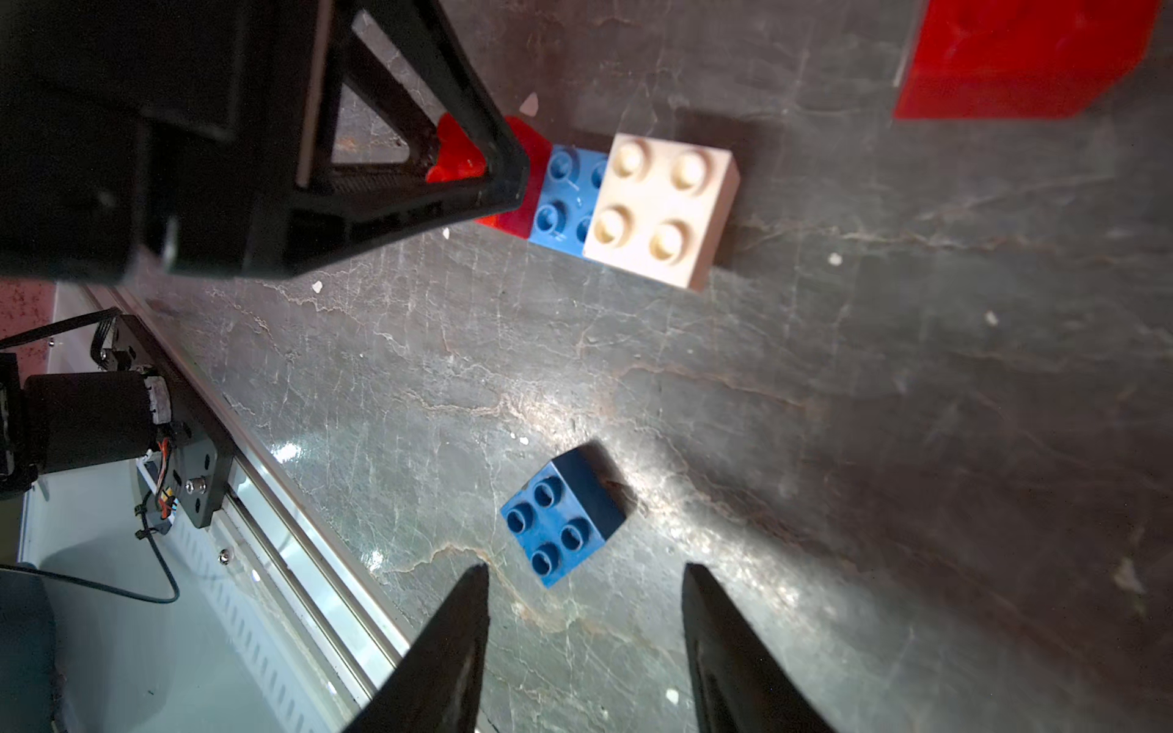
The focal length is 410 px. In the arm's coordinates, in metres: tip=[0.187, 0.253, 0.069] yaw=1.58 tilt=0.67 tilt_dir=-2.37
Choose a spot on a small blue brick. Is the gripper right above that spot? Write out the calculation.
Small blue brick: at (563, 517)
Going straight down, the gripper lands at: (662, 513)
Offset right in the image ~ -0.029 m
Offset up in the image ~ -0.001 m
Image right, in the arm's axes = (cos(yaw), sin(yaw)) = (cos(1.58), sin(1.58)) = (-0.009, 1.000)
Image up, in the arm's axes = (-sin(yaw), cos(yaw)) = (-1.000, -0.009)
Move = offset right * image right + offset up * image up = -0.029 * (-0.009, 1.000) + (-0.001) * (-1.000, -0.009) = (0.001, -0.029) m
Target = tip + move = (0.187, 0.253) + (0.001, -0.029) = (0.188, 0.224) m
Distance to move = sqrt(0.001**2 + (-0.029)**2) = 0.029 m
Lined up (within 0.02 m)? 0.029 >= 0.02, so no
